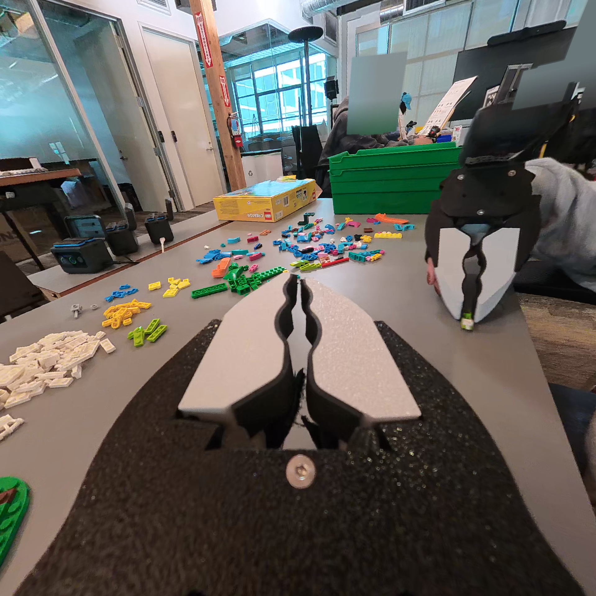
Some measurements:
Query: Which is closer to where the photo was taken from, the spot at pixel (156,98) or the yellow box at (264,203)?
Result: the yellow box at (264,203)
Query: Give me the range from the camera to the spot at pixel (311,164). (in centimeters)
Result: 212.5 centimeters
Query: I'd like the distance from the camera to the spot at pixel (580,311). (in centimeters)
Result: 125.7 centimeters
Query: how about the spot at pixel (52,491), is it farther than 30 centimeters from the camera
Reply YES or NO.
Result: NO
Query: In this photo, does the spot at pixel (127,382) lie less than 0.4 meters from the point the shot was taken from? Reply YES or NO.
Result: YES
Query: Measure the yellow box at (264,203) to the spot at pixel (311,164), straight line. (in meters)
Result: 1.775 meters
